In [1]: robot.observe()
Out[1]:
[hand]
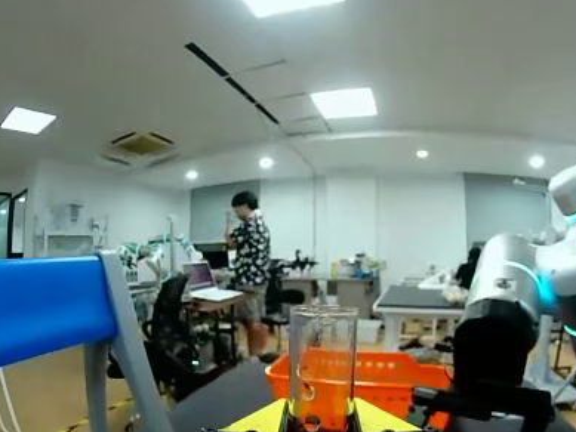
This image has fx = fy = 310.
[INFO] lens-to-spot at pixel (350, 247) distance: 5.21 metres
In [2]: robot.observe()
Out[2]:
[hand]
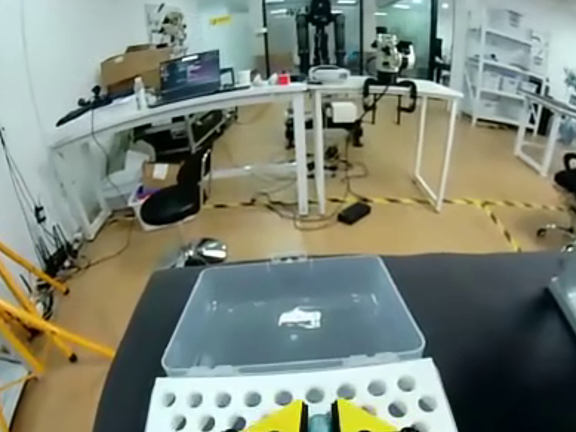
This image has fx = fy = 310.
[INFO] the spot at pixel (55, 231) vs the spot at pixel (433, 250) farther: The spot at pixel (55, 231)
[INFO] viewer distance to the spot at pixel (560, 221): 1.66 metres
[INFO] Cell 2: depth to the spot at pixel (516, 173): 2.31 metres
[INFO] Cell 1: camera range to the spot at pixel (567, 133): 2.68 metres
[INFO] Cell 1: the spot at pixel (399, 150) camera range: 4.21 metres
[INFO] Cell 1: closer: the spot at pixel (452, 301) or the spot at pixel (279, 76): The spot at pixel (452, 301)
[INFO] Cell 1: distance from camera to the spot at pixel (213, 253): 6.02 metres
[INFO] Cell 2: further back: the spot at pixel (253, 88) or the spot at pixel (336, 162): The spot at pixel (336, 162)
